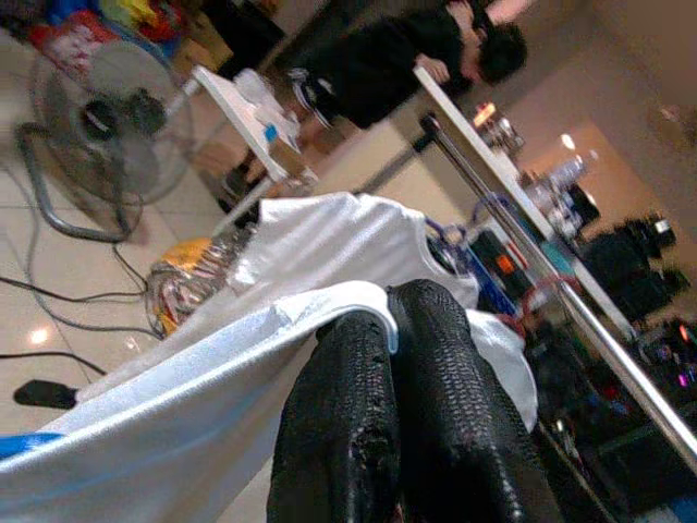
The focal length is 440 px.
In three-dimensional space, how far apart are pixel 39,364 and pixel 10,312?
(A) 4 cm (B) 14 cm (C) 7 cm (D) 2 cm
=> B
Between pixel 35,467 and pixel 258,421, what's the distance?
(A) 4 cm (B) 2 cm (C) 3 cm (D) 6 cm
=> D
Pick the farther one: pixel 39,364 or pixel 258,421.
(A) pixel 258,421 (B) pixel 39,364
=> B
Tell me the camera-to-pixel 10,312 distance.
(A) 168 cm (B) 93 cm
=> B
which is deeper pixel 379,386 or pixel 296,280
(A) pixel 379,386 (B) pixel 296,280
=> B
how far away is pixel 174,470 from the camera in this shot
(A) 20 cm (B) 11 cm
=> B
